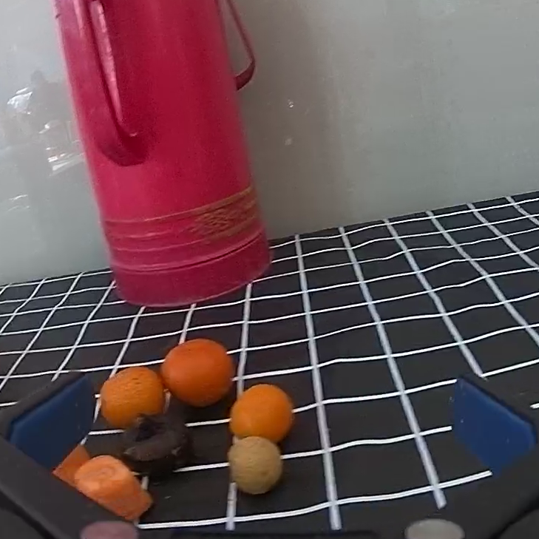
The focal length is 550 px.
How wide is the small tan fruit seen at <256, 464>, for grasping purposes? Measure in millimetres.
=> 23
What distance is the small tan fruit seen at <256, 464> from the camera at? Measure in millimetres.
=> 231
